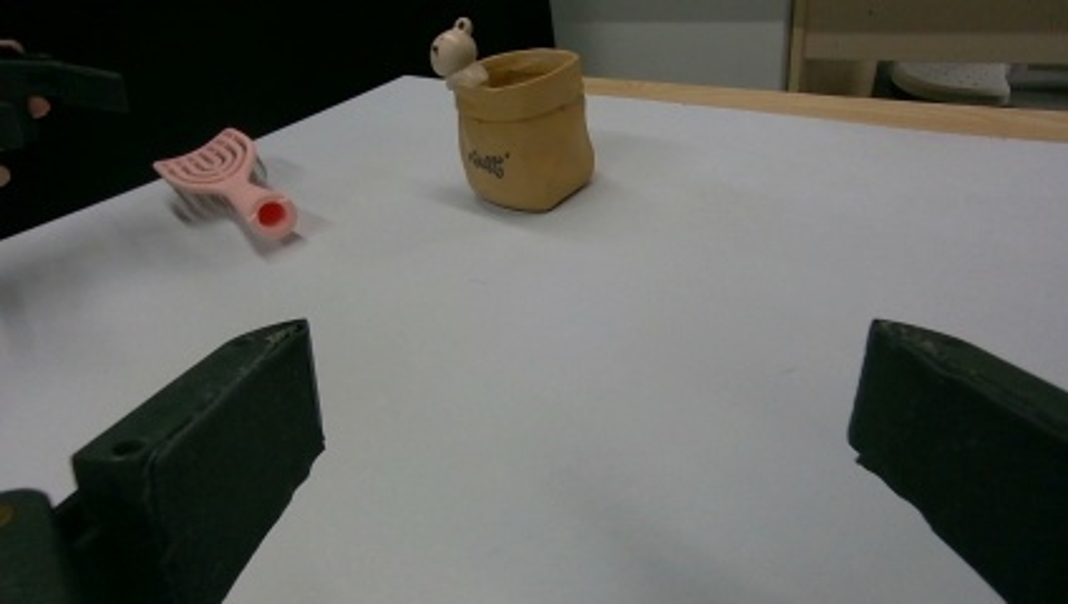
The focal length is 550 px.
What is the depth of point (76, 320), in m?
0.337
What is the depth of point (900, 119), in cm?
38.2
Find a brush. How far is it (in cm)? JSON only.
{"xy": [227, 179], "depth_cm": 38.8}
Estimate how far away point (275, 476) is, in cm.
7.9
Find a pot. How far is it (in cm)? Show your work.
Location: (525, 124)
Endpoints: (459, 128), (582, 91)
Apparent size = √((582 − 459)² + (128 − 91)²) = 128 px
Physical size ≈ 7.5 cm
Depth = focal length × physical size / apparent size = 550 × 7.5 / 128 = 32.2 cm
